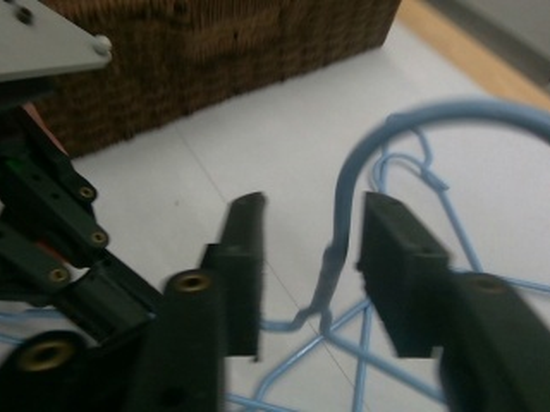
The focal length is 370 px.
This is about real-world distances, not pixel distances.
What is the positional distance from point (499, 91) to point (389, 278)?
43.1cm

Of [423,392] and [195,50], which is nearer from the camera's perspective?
[423,392]

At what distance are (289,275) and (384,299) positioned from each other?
0.571 ft

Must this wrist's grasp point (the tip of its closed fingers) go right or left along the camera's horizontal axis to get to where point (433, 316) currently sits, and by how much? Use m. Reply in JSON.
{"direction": "right", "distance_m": 0.023}

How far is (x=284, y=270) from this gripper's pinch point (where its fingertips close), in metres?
0.15

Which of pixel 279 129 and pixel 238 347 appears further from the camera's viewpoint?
pixel 279 129

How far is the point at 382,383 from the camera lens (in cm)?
22.7

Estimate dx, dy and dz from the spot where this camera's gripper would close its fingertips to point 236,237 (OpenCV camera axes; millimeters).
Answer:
(-19, 1, -28)

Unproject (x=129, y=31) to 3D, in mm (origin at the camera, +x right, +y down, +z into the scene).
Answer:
(-91, -109, 233)

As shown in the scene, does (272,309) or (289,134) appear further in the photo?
(289,134)

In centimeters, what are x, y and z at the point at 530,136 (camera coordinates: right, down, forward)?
(24.6, -6.7, 35.5)

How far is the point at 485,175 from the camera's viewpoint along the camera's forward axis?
32.3 centimetres

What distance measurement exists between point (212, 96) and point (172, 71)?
4.9 centimetres

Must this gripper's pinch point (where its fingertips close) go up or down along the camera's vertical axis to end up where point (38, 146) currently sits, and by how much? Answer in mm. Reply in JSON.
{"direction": "up", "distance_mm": 33}

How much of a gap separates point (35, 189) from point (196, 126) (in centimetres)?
17.8

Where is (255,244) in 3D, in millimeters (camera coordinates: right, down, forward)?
(-4, 8, 82)

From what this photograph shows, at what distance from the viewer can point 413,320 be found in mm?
77

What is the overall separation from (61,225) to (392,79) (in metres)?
0.33

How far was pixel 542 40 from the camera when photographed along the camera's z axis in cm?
143.6

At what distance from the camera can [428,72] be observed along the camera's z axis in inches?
15.32

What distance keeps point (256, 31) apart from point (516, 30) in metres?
1.65

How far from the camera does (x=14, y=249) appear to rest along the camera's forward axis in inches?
5.50

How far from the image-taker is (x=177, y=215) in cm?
27.4

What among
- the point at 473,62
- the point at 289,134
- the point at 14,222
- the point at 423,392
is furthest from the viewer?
the point at 473,62

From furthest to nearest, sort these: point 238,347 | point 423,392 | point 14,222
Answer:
point 423,392 > point 14,222 > point 238,347

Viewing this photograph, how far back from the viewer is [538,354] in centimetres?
5.2

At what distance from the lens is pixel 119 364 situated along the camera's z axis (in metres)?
0.06
